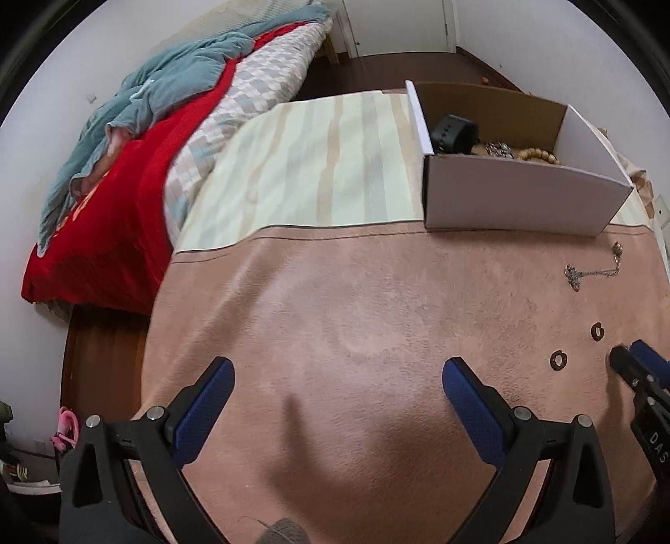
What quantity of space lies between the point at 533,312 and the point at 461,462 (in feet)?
0.362

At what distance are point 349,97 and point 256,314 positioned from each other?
32.9cm

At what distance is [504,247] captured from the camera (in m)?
0.165

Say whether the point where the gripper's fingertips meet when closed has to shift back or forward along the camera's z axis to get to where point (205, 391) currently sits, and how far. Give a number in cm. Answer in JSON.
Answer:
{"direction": "back", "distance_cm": 4.9}

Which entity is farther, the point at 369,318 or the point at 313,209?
the point at 313,209

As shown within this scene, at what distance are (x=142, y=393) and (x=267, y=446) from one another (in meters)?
0.148

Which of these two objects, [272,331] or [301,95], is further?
[301,95]

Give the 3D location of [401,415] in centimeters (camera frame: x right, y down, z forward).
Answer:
(3.9, 8.0, 13.7)

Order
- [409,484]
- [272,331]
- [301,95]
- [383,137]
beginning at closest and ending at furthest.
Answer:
1. [409,484]
2. [272,331]
3. [383,137]
4. [301,95]

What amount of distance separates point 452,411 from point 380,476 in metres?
0.060

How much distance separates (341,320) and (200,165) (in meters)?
0.294

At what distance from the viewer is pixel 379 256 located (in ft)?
0.609

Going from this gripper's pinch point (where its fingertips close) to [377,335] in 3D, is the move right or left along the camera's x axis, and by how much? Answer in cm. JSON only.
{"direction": "right", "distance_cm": 2.7}

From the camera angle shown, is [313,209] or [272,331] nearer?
[272,331]

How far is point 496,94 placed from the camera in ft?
0.510

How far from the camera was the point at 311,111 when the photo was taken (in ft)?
1.003

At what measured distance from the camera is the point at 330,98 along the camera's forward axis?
31.7cm

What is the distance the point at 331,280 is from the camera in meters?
0.186

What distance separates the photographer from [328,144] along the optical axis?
25.4cm

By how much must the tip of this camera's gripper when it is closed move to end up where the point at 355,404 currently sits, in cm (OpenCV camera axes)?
(1.2, 4.0, 1.6)

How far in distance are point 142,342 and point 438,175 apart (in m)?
1.074

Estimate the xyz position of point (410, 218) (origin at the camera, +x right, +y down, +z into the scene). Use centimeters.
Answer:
(5.8, -5.2, 19.4)

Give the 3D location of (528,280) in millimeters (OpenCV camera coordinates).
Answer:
(140, -3, 150)

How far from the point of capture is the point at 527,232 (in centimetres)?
16.4

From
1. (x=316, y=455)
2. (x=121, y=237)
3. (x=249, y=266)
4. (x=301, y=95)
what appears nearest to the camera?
(x=316, y=455)

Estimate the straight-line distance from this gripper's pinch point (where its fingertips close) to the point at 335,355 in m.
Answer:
0.034

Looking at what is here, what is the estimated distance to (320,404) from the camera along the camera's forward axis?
0.151 metres
